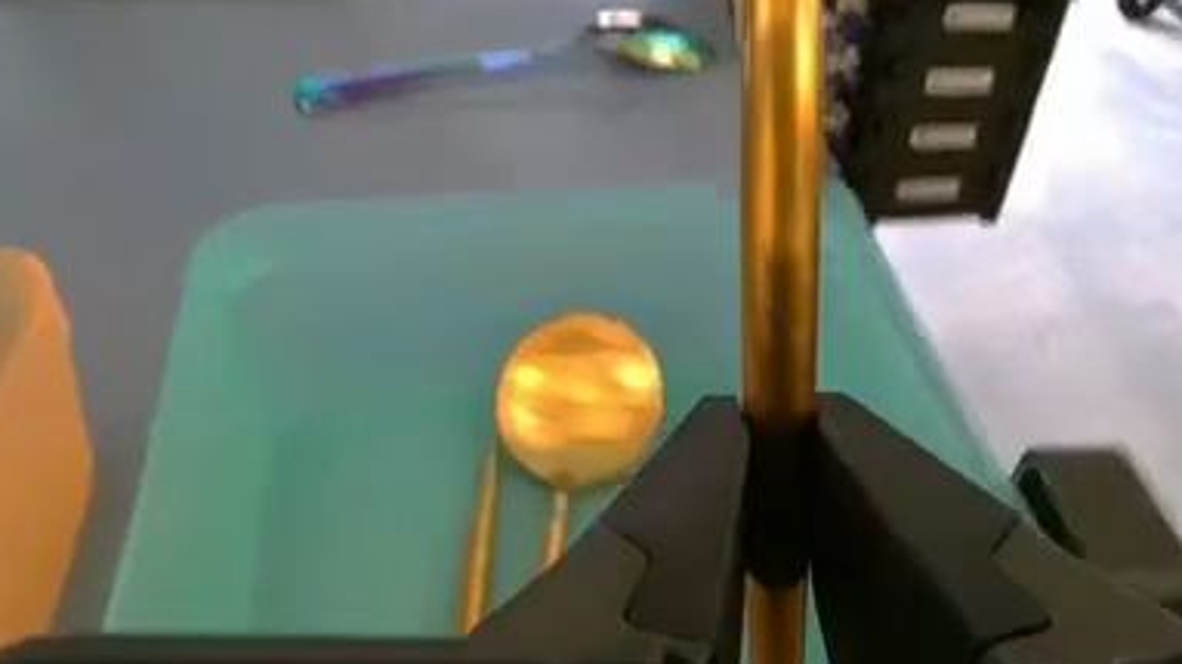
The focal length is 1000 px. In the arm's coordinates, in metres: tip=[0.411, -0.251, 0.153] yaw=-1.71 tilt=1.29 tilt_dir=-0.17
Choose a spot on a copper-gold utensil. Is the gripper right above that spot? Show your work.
Copper-gold utensil: at (782, 66)
Going straight down, the gripper lands at: (767, 435)
Offset right in the picture ≈ -0.004 m
Offset up in the picture ≈ 0.008 m
Picture right, in the arm's axes = (cos(yaw), sin(yaw)) = (cos(-1.71), sin(-1.71)) = (-0.139, -0.990)
Picture up, in the arm's axes = (-sin(yaw), cos(yaw)) = (0.990, -0.139)
Move = offset right × picture right + offset up × picture up = -0.004 × (-0.139, -0.990) + 0.008 × (0.990, -0.139) = (0.008, 0.003) m
Target = tip + move = (0.411, -0.251) + (0.008, 0.003) = (0.419, -0.248) m
Length of the move = √(0.008² + 0.003²) = 0.009 m
Lined up (within 0.02 m)? 0.009 < 0.02, so yes
